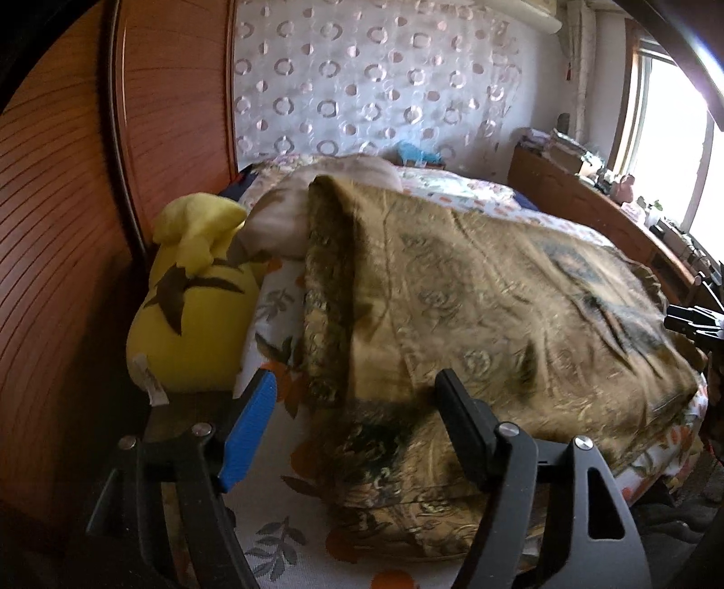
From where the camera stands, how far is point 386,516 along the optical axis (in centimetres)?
9.5

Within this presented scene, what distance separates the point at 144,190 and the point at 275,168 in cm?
72.1

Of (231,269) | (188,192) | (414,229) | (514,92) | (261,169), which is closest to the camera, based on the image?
(414,229)

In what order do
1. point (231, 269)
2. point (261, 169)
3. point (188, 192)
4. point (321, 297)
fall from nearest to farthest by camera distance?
point (321, 297)
point (231, 269)
point (188, 192)
point (261, 169)

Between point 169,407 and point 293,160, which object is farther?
point 293,160

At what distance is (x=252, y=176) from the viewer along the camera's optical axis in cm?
106.0

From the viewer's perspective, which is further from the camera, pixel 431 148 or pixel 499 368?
pixel 431 148

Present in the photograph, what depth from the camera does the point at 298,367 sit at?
0.160m

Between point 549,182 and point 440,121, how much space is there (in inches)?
35.88

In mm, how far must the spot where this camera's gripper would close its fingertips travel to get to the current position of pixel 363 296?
61

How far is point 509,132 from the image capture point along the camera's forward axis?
1.679 metres

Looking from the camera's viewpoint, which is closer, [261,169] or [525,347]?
[525,347]

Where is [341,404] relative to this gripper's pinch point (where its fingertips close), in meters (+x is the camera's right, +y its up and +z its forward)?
(-0.006, -0.016, 0.007)

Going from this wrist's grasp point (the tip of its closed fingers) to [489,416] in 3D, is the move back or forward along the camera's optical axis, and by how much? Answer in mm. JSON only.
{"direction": "back", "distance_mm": 52}

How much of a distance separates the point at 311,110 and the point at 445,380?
6.775 ft

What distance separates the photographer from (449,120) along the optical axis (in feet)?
5.467

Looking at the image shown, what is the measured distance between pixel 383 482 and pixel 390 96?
2127 millimetres

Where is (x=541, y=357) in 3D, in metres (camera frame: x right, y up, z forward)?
(0.127, -0.035, 0.157)

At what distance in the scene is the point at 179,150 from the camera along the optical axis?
60.4cm

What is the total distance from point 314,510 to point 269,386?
0.067 m

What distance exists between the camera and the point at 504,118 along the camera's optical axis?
5.238 ft

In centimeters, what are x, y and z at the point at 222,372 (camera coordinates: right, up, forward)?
(-14.6, -7.5, 28.0)

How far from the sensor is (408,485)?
0.102 m

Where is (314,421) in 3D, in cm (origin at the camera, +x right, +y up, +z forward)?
(-2.0, -5.9, 13.1)

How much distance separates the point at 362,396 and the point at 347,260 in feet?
0.377

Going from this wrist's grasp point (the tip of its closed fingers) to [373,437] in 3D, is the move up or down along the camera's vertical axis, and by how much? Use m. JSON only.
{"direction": "down", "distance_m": 0.024}

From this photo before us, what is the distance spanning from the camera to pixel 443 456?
112 mm
